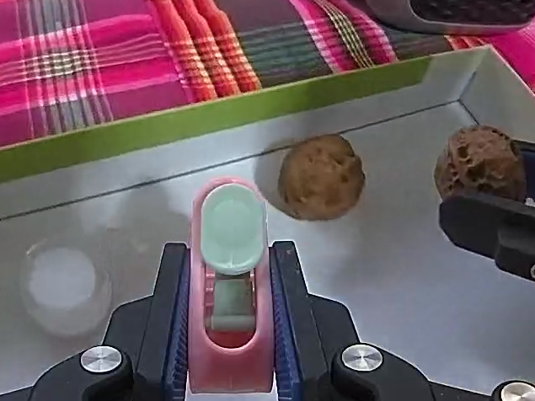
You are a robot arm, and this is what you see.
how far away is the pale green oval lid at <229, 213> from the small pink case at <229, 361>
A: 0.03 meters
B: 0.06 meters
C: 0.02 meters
A
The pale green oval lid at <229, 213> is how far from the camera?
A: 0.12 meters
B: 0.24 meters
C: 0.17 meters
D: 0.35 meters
A
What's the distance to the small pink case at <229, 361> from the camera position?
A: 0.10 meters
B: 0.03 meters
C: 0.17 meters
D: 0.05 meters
A
